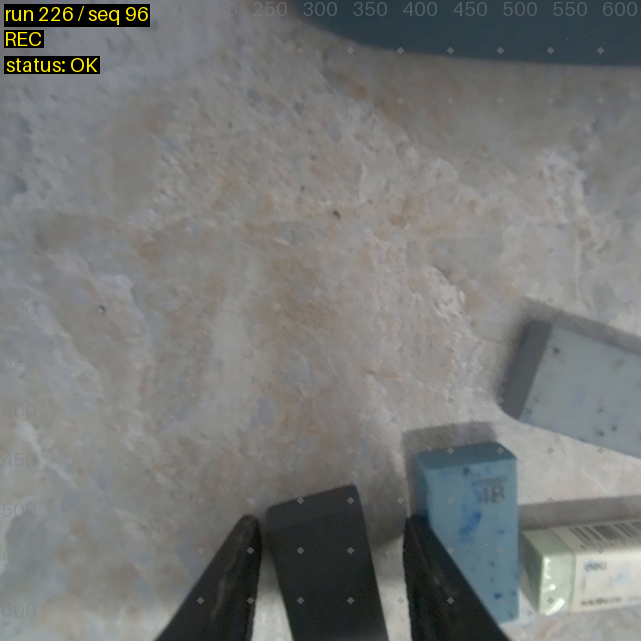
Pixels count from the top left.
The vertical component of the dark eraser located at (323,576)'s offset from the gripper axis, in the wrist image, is 6 millimeters down.
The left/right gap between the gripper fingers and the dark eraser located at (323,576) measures 3 millimeters to the left.
